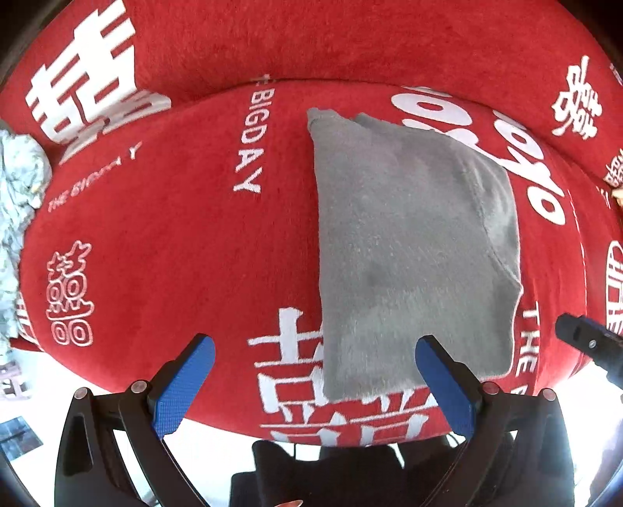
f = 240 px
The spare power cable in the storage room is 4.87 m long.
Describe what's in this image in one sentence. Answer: A gripper with two blue-padded fingers is positioned over a folded grey cloth lying on a red fabric surface printed with white characters and lettering.
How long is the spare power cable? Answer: 4.87 m
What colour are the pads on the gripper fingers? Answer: The pads are blue.
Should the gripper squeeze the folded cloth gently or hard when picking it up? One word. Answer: Gently
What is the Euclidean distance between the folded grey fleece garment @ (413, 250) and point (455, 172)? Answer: 101 millimeters.
